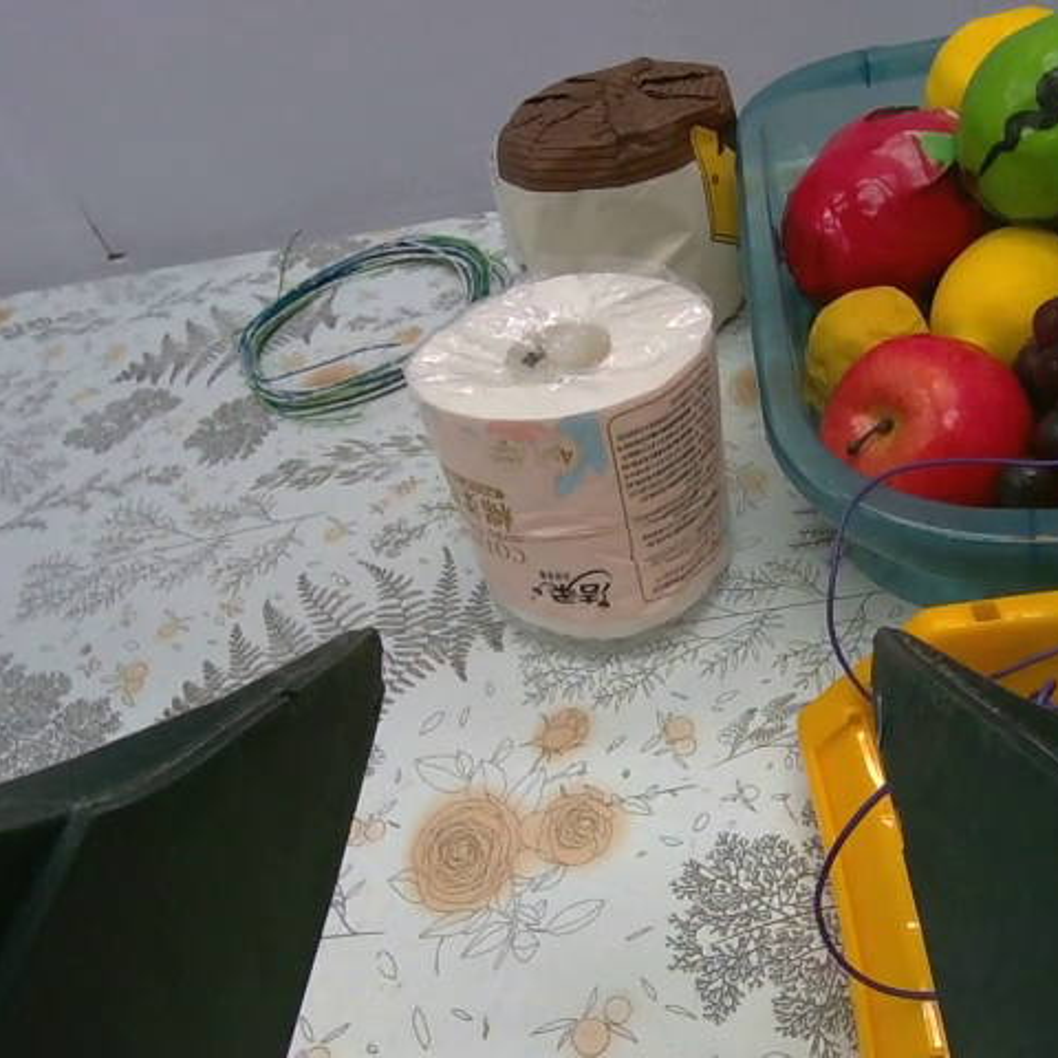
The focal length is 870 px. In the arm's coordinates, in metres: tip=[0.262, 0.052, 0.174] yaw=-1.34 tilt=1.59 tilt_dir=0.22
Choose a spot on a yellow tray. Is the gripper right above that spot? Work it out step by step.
Yellow tray: pixel (871, 900)
Spot straight below the gripper: (730, 944)
Gap right in the picture ≈ 0.044 m
Gap up in the picture ≈ -0.002 m
Picture right, in the arm's axes = (cos(yaw), sin(yaw)) = (cos(-1.34), sin(-1.34)) = (0.229, -0.973)
Picture up, in the arm's axes = (-sin(yaw), cos(yaw)) = (0.973, 0.229)
Move = gap right × picture right + gap up × picture up = 0.044 × (0.229, -0.973) + (-0.002) × (0.973, 0.229) = (0.008, -0.043) m
Goal = tip + move = (0.262, 0.052) + (0.008, -0.043) = (0.270, 0.009) m
Length of the move = √(0.008² + (-0.043)²) = 0.044 m
Lined up (within 0.02 m)? 0.044 ≥ 0.02, so no
